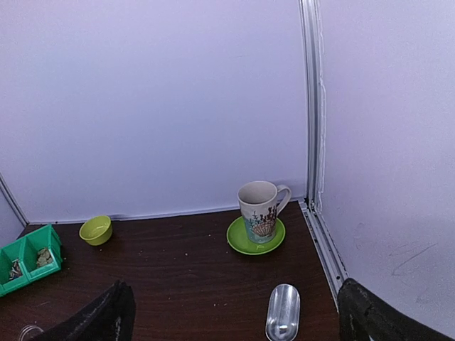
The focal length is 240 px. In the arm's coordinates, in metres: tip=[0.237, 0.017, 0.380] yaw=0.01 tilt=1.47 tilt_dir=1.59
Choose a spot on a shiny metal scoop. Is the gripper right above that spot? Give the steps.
Shiny metal scoop: at (281, 326)
Going straight down, the gripper lands: below the picture
Gap right in the picture ≈ 0.040 m
Gap up in the picture ≈ 0.129 m
Picture right, in the arm's axes = (cos(yaw), sin(yaw)) = (cos(0.01), sin(0.01)) = (1.000, 0.010)
Picture up, in the arm's axes = (-sin(yaw), cos(yaw)) = (-0.010, 1.000)
Move = gap right × picture right + gap up × picture up = 0.040 × (1.000, 0.010) + 0.129 × (-0.010, 1.000) = (0.039, 0.129) m
Target = tip + move = (0.237, 0.017) + (0.039, 0.129) = (0.276, 0.146) m
Length of the move = √(0.039² + 0.129²) = 0.135 m
Lined up (within 0.02 m)? 0.135 ≥ 0.02, so no
